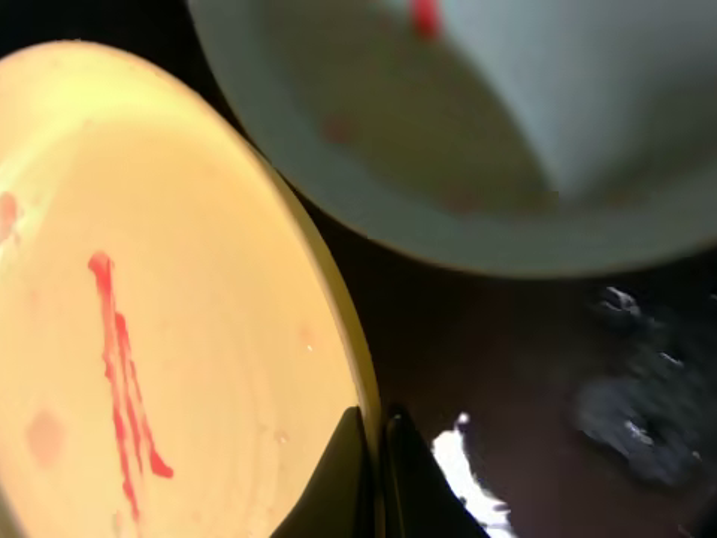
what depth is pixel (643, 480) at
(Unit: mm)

132 mm

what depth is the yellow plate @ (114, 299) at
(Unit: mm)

156 mm

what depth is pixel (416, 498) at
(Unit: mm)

61 mm

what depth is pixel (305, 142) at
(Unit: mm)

152 mm

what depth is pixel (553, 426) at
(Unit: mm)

141 mm

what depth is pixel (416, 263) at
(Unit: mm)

151 mm

